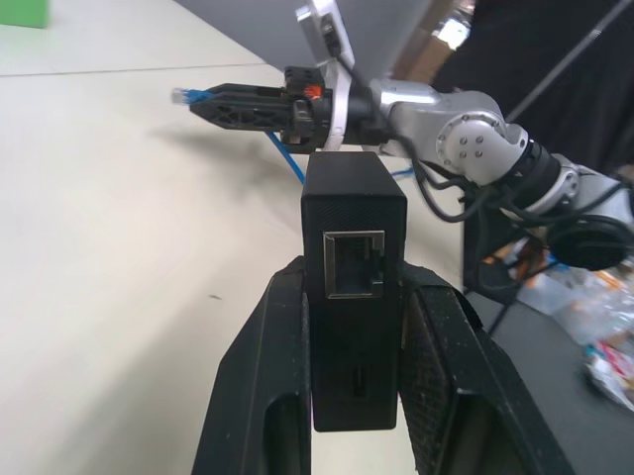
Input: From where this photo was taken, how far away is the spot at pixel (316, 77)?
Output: 30.3 centimeters
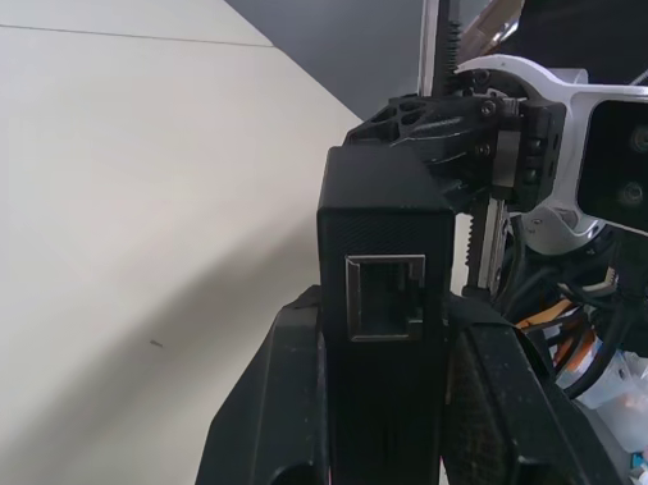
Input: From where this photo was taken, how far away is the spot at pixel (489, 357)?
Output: 6.9 centimeters
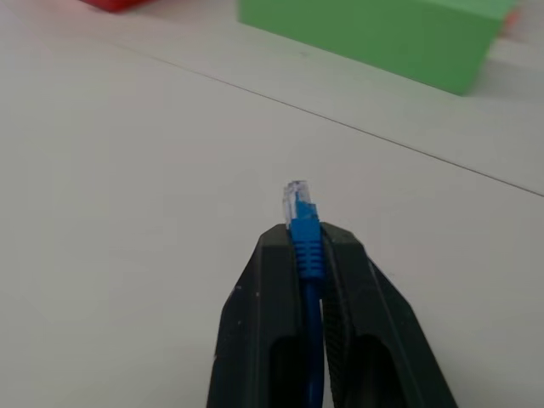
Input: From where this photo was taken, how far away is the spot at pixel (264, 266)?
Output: 7.0 centimeters
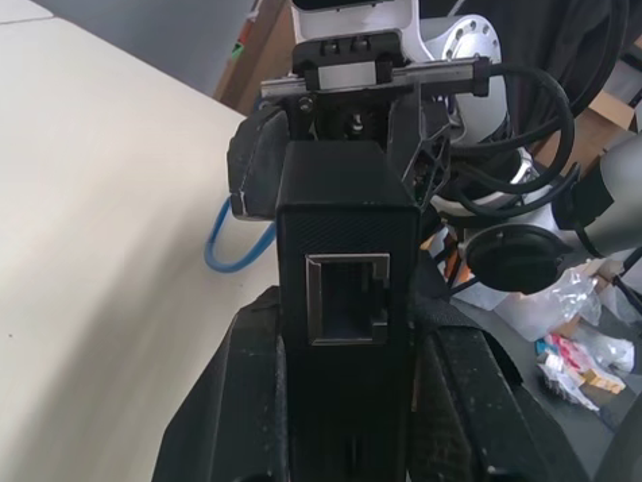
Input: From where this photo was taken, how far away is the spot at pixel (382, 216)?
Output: 7.6 centimeters
